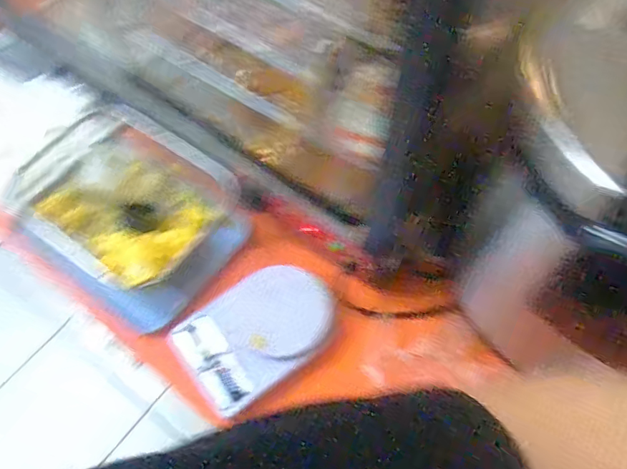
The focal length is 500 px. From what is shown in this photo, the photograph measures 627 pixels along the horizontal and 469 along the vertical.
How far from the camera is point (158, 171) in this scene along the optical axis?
70.4cm

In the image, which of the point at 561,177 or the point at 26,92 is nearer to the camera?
the point at 561,177

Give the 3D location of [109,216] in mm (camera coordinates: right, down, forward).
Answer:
(-279, -25, 687)

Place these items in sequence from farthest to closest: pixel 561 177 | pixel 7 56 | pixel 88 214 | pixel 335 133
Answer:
pixel 7 56
pixel 88 214
pixel 335 133
pixel 561 177

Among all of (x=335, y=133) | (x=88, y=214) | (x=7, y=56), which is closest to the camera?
(x=335, y=133)

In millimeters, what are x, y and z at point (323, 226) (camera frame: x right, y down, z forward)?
(12, -11, 642)

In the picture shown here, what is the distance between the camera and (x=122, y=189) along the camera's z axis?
2.281ft

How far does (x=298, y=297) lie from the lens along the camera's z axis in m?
0.642

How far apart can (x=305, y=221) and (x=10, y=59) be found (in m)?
0.550

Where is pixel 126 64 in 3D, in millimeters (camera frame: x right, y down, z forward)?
(-263, -239, 708)

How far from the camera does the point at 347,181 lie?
0.621 m

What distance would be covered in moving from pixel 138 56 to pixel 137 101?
2.44 inches

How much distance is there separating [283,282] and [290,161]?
15.4 cm

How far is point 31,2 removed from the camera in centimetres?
78.4

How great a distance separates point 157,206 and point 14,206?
18.5cm

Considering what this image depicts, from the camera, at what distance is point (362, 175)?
0.613m

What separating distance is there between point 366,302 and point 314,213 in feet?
0.431

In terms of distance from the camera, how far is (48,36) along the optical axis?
85.6 centimetres

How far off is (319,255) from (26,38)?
0.597 metres

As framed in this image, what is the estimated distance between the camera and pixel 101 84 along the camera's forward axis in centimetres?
70.6

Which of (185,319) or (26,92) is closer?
(185,319)

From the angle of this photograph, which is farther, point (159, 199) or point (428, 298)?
point (159, 199)

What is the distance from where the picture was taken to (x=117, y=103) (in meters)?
0.714
